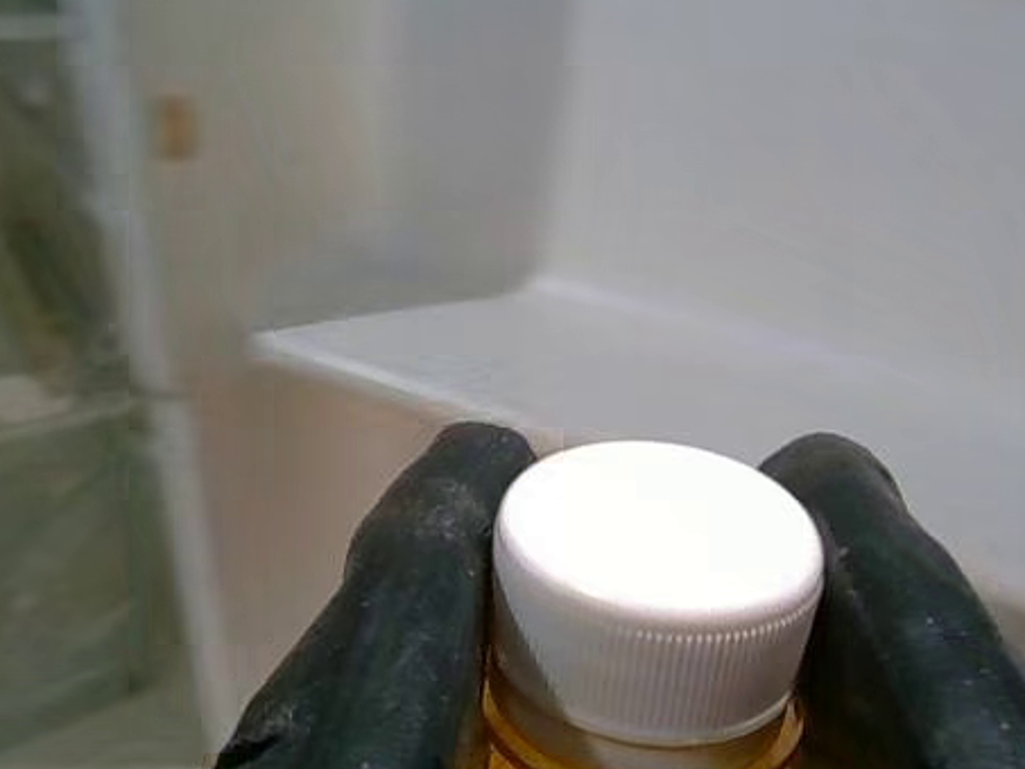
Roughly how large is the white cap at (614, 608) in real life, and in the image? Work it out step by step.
Real span ≈ 2.5 cm
Endpoints: (498, 608), (813, 608)
Span in pixels = 813 - 498 = 315 px
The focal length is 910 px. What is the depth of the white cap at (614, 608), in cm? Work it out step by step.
Depth = focal length × real span / span in pixels = 910 × 2.5 / 315 = 7.2 cm
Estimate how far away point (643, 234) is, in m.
0.261
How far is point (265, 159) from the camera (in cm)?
23.8
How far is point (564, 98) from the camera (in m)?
0.252
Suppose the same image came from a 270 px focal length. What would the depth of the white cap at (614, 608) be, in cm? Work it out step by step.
Depth = focal length × real span / span in pixels = 270 × 2.5 / 315 = 2.1 cm
